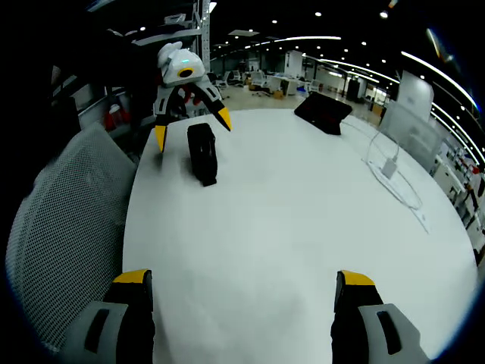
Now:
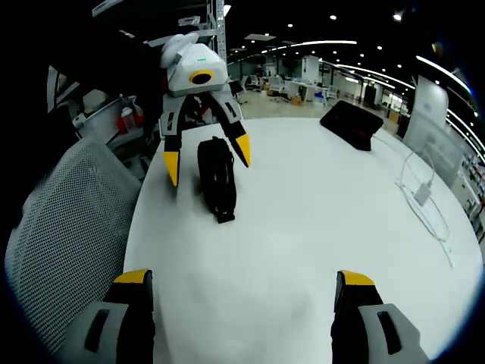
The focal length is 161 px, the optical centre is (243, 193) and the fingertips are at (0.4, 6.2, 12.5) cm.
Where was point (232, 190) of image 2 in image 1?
[214, 162]
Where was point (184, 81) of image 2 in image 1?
[174, 76]
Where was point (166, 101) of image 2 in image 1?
[159, 90]
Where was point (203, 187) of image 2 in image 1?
[191, 160]
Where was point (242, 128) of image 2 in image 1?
[222, 104]
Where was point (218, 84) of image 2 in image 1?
[199, 76]
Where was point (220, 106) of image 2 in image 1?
[202, 90]
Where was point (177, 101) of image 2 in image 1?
[168, 90]
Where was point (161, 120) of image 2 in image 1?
[155, 104]
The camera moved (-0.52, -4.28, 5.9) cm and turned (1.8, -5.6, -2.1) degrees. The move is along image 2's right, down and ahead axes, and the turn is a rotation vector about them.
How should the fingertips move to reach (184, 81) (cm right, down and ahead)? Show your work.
Match in image 1: (174, 76)
Lens distortion: too large to triangulate
Depth by eye ≈ 15.1 cm
Right of the camera ≈ -7.1 cm
Down from the camera ≈ -13.5 cm
Offset = (right, down, depth) - fingertips = (-7.1, -13.5, 15.1) - (0.4, 6.2, 12.5) = (-7.5, -19.7, 2.6) cm
Would the fingertips close on that exact spot? no
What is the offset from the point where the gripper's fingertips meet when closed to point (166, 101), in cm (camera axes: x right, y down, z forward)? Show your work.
Match in image 1: (159, 90)
Lens distortion: too large to triangulate
Depth by eye ≈ 18.0 cm
Right of the camera ≈ -10.7 cm
Down from the camera ≈ -12.7 cm
Offset = (right, down, depth) - fingertips = (-10.7, -12.7, 18.0) - (0.4, 6.2, 12.5) = (-11.1, -18.9, 5.5) cm
Would the fingertips close on that exact spot? no
